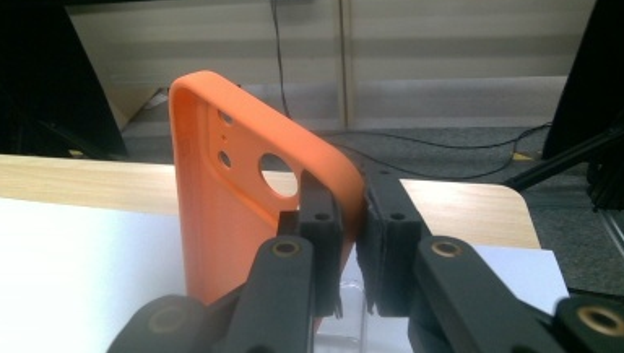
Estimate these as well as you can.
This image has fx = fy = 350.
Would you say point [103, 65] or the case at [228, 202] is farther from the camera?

Point [103, 65]

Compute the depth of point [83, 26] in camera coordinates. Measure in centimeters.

143.6 centimeters

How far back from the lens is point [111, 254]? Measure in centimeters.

35.3 centimeters

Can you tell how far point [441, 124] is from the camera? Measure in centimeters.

164.3 centimeters

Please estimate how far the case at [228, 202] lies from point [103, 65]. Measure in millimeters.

1740 millimeters

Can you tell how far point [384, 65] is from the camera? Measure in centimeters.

138.2 centimeters

